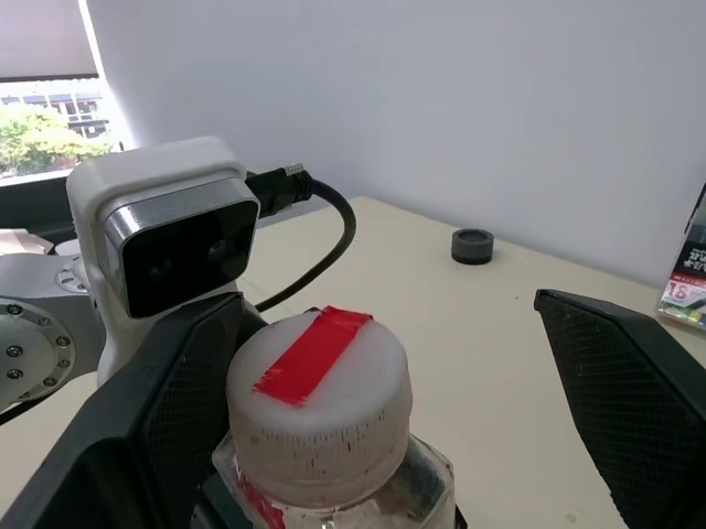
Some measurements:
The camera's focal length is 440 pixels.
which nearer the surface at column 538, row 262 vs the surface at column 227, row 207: the surface at column 227, row 207
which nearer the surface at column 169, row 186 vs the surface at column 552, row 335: the surface at column 552, row 335
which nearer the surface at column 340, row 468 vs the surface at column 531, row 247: the surface at column 340, row 468
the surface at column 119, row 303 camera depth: 13.3 centimeters
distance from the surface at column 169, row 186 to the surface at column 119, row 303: 4.2 centimeters
